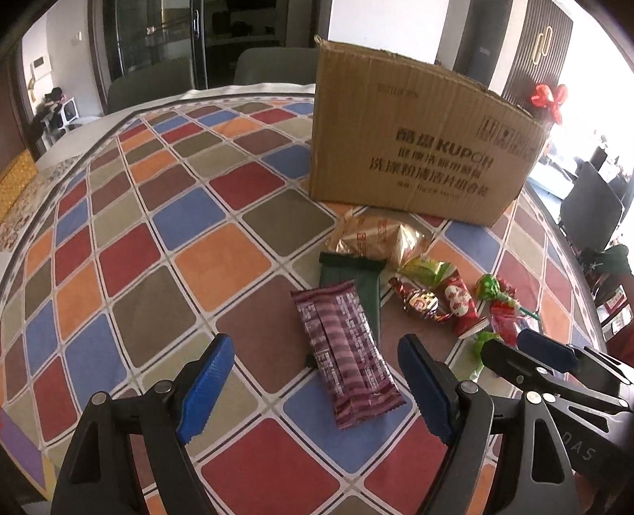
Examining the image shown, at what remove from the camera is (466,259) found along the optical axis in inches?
8.89

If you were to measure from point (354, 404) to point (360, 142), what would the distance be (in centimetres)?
19.4

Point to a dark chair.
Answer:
(591, 214)

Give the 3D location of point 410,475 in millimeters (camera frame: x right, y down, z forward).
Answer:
(64, 144, 110)

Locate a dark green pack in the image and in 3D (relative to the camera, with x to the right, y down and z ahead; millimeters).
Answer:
(359,279), at (33, 17, 188)

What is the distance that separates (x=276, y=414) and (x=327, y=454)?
43 millimetres

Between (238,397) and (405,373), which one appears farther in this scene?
(238,397)

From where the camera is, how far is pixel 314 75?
56.2 cm

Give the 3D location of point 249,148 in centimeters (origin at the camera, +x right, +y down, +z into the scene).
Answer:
(-9.4, -15.3, 31.5)

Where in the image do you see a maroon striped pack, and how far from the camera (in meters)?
[347, 352], 0.147 meters

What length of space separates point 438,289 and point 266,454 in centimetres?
18.1

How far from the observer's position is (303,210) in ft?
0.802

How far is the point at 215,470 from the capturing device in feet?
0.342

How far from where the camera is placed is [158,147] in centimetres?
32.2

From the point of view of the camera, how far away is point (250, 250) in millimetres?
210

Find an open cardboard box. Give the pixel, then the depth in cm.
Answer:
(420, 157), 19.6 cm

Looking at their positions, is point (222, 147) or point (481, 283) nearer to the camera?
point (481, 283)

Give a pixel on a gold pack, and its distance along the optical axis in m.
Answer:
(376, 238), 0.186 m

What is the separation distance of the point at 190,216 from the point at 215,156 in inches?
4.68

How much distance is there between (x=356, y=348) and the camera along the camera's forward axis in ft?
0.488

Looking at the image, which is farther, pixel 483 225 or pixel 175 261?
pixel 483 225

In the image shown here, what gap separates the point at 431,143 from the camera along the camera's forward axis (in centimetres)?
18.2
